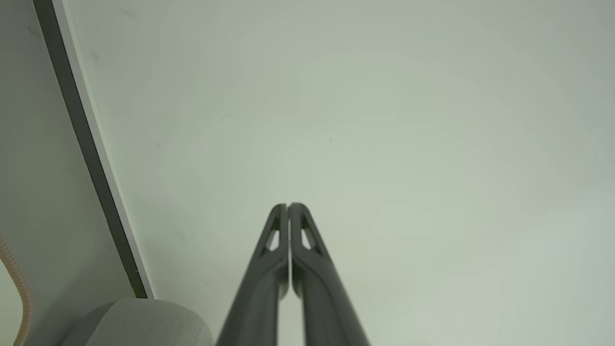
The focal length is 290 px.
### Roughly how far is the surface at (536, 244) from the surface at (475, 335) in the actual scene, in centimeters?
~42 centimeters.

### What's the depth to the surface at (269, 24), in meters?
~0.58 meters.

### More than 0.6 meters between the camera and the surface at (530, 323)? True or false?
True.

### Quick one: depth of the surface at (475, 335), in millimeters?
~1032 millimeters.

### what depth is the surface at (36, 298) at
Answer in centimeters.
~51 centimeters.

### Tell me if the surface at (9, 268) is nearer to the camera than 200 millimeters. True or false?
False.

